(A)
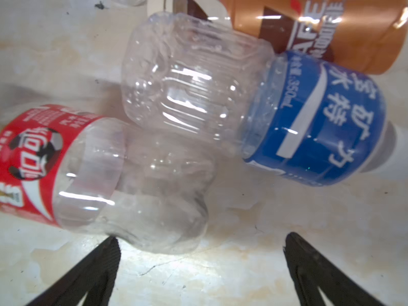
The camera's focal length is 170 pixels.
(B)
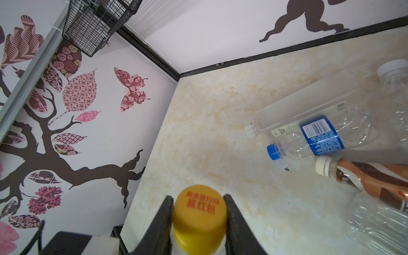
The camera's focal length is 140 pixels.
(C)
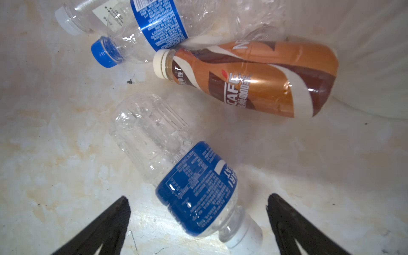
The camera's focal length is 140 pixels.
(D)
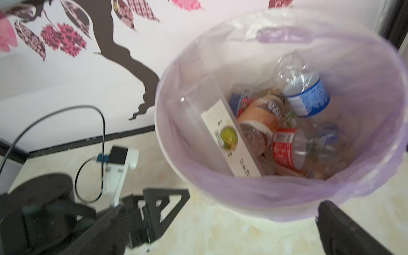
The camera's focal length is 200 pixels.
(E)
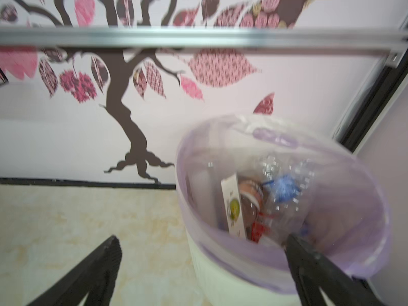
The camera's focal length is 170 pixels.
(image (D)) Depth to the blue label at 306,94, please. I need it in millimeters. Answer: around 275 mm
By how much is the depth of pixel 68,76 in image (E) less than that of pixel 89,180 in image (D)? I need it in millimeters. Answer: 215 mm
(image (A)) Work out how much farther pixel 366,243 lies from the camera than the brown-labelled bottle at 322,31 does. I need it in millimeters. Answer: around 49 mm
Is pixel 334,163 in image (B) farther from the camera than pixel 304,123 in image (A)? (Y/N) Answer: Y
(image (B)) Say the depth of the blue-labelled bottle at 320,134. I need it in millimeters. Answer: around 238 mm
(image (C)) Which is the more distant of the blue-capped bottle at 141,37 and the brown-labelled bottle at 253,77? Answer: the blue-capped bottle
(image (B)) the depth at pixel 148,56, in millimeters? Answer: around 664 mm
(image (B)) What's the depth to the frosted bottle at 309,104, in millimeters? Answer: around 266 mm
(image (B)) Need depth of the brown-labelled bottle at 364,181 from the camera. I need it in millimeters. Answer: around 199 mm
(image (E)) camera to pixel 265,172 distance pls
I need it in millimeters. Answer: around 379 mm
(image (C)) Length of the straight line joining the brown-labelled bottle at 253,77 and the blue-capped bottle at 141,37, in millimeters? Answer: around 123 mm
